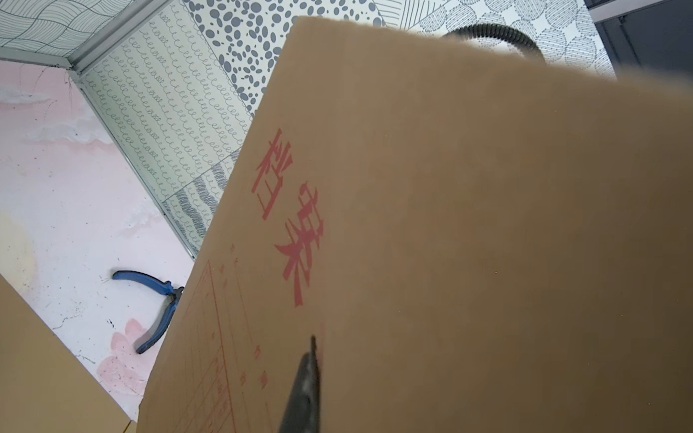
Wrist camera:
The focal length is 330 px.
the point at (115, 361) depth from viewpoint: 468 mm.
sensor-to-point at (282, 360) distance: 105 mm.
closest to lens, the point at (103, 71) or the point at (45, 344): The point at (45, 344).
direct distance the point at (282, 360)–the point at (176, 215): 790 mm.
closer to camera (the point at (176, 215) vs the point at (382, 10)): The point at (382, 10).
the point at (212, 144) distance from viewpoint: 740 mm.
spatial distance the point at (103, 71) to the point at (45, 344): 576 mm.
